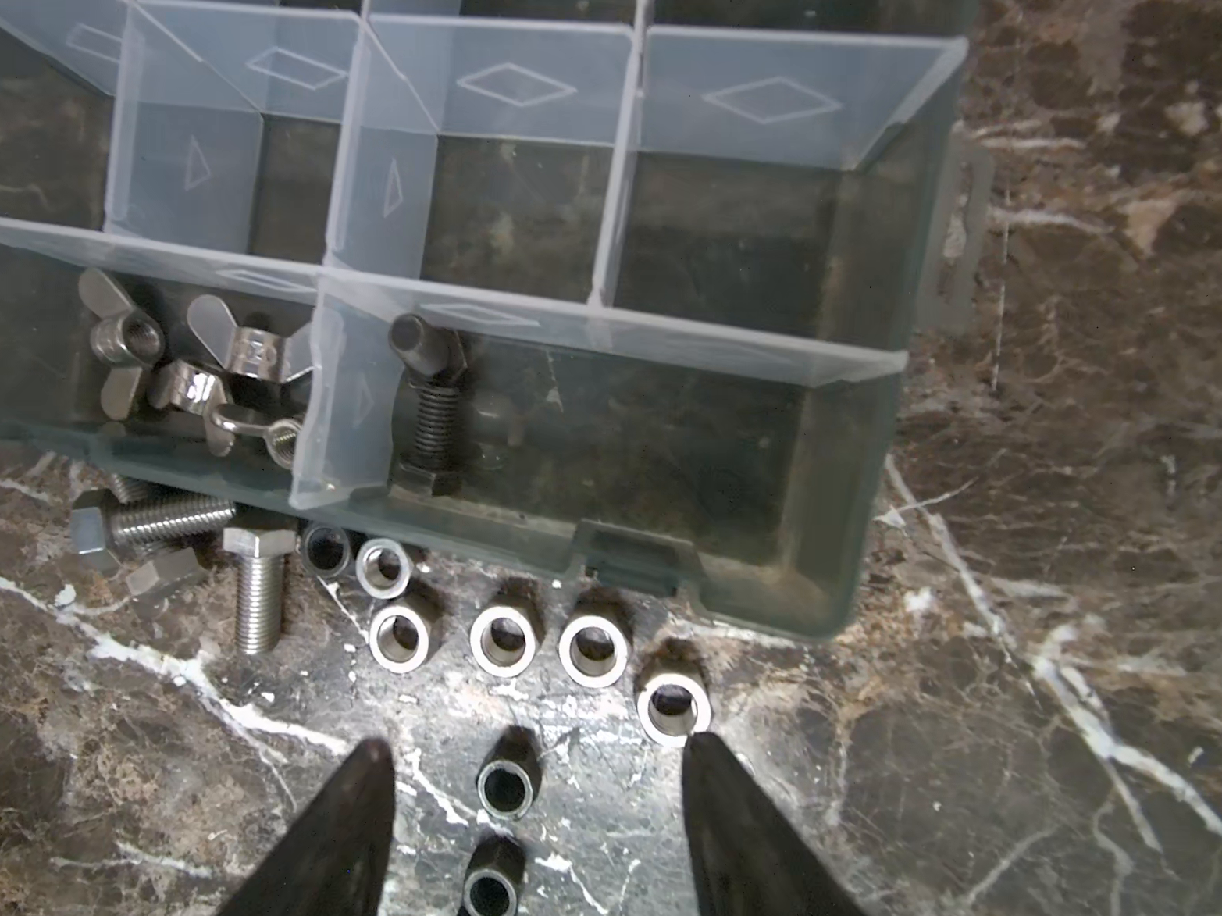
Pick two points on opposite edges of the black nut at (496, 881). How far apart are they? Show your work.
Actual size ≈ 2.1 cm
Endpoints: (464, 876), (521, 886)
Size in pixels = √((521 − 464)² + (886 − 876)²) = 58 px
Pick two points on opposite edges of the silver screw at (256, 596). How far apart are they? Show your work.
Actual size ≈ 4.8 cm
Endpoints: (254, 654), (260, 529)
Size in pixels = √((260 − 254)² + (654 − 529)²) = 125 px
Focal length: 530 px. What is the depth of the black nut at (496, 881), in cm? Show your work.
Distance from the camera = focal length × actual size ÷ size in pixels = 530 × 2.1 ÷ 58 = 19.2 cm
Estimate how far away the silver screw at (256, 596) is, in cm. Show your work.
Distance from the camera = focal length × actual size ÷ size in pixels = 530 × 4.8 ÷ 125 = 20.4 cm
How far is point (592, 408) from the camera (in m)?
0.187
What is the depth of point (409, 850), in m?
0.206
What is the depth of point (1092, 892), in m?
0.165
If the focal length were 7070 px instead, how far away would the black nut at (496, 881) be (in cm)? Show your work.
Distance from the camera = focal length × actual size ÷ size in pixels = 7070 × 2.1 ÷ 58 = 256.0 cm
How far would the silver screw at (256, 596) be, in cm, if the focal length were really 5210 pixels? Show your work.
Distance from the camera = focal length × actual size ÷ size in pixels = 5210 × 4.8 ÷ 125 = 200.1 cm
